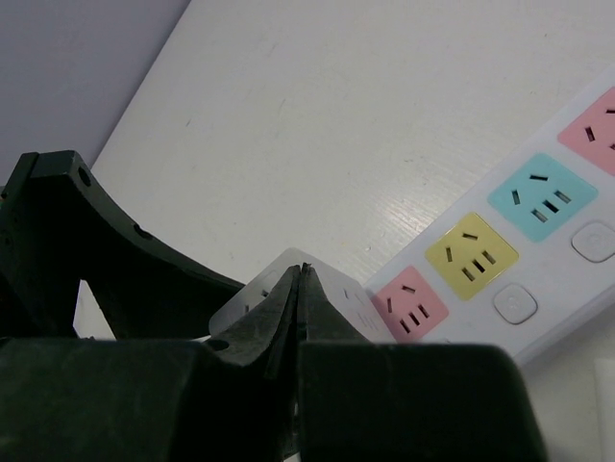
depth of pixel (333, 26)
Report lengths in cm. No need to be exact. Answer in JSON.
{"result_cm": 36}
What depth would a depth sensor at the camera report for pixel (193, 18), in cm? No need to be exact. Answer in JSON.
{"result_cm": 57}
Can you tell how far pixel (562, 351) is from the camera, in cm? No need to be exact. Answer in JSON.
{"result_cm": 18}
